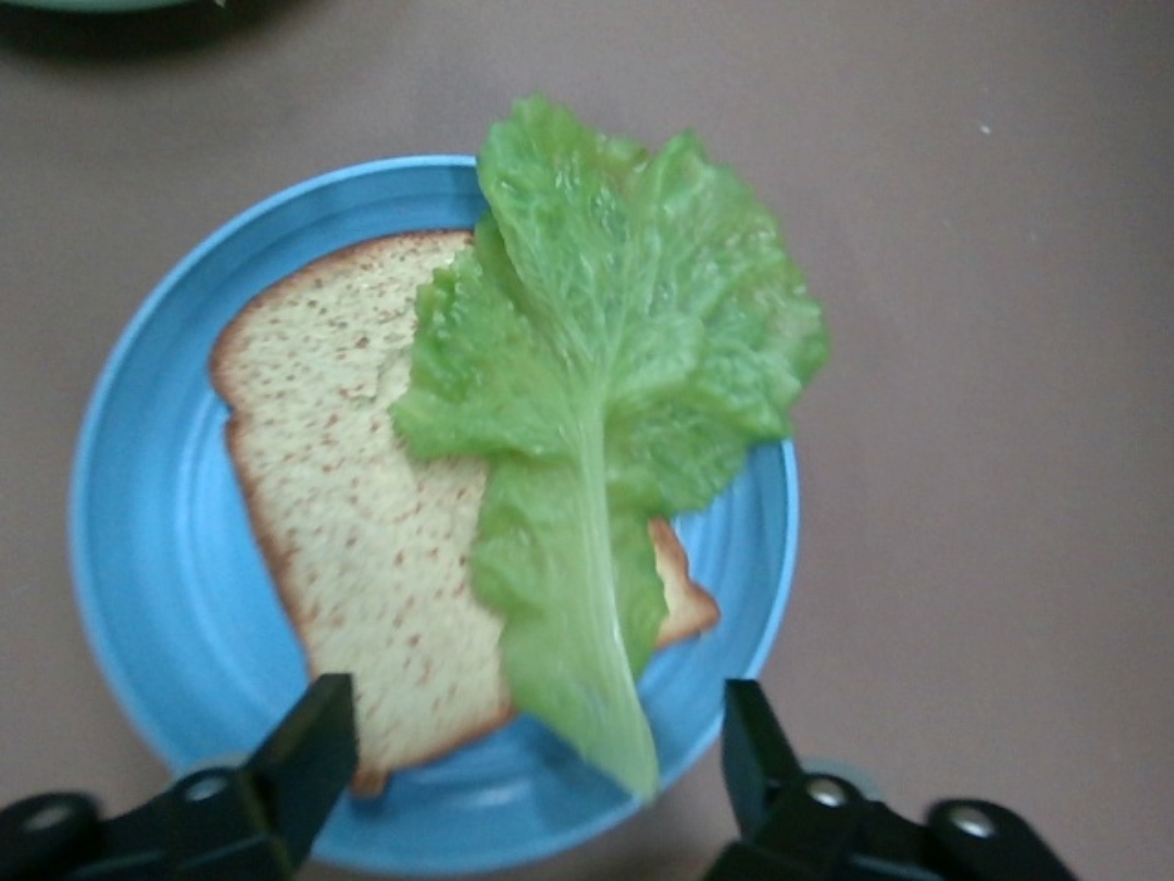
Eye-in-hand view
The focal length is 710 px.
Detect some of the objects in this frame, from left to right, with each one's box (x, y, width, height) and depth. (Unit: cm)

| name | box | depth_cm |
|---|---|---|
| blue plate | [70, 156, 728, 718] | 19.5 |
| bread slice | [209, 231, 510, 564] | 19.4 |
| green lettuce leaf | [393, 95, 434, 705] | 18.9 |

